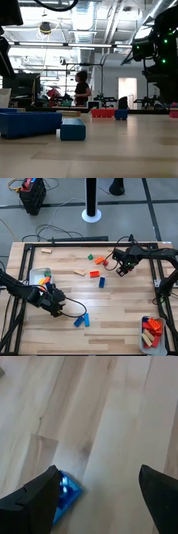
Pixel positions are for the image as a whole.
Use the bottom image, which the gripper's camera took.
Distance of the spot at x=100, y=518 from the lens (millimeters)? No need to be exact. Spell it out. Answer: one hundred seventy-eight millimetres
Distance of the small blue studded brick at x=66, y=492 from the lens (millimeters)? No need to be exact. Spell it out. Answer: one hundred sixty-eight millimetres
Distance of the small blue studded brick at x=66, y=492 relative to the spot at x=71, y=520 (millimeters)? No need to be exact. Spell it out. Answer: thirty-eight millimetres
Which is at less depth: the spot at x=51, y=506 or the spot at x=23, y=453? Answer: the spot at x=51, y=506
Camera-to-spot at x=99, y=420 range (millimeters)? No need to be exact. Spell it out. Answer: two hundred seven millimetres
what depth is the spot at x=101, y=505 at
I need it in millimeters. No need to be exact. Spell it out. Answer: one hundred eighty-one millimetres
how much further is the spot at x=75, y=381 than the spot at x=71, y=520 from the cam
I need it in millimeters. No need to be exact. Spell it out. Answer: forty-five millimetres
Next, the distance between the spot at x=99, y=420 and the spot at x=23, y=453. I need it in millimeters. No need to be exact. Spell it out. Answer: one hundred seven millimetres
